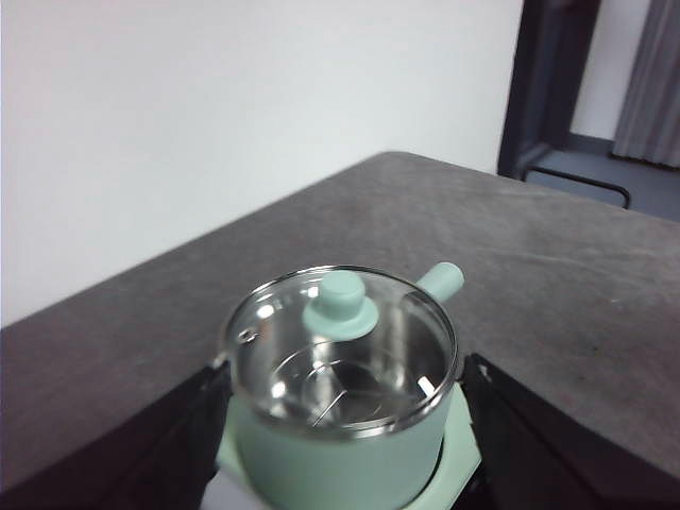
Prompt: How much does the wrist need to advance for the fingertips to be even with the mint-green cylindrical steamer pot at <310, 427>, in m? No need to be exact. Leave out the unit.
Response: 0.11

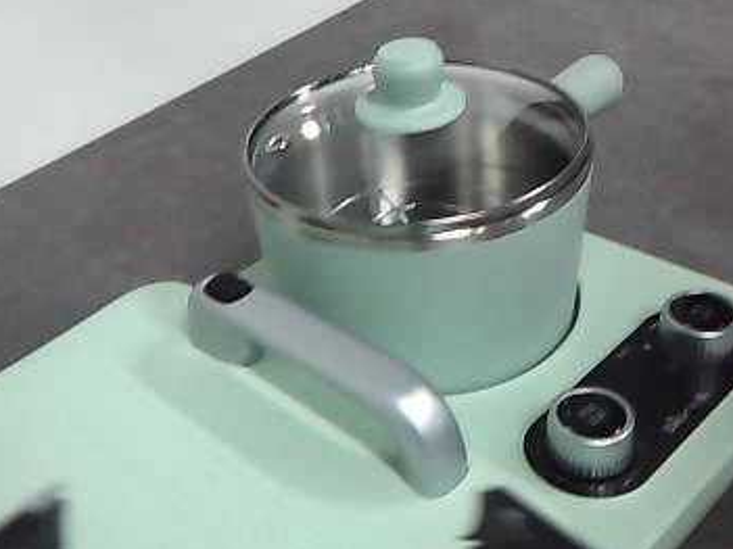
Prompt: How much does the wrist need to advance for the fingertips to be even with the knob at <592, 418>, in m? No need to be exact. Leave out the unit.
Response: 0.23

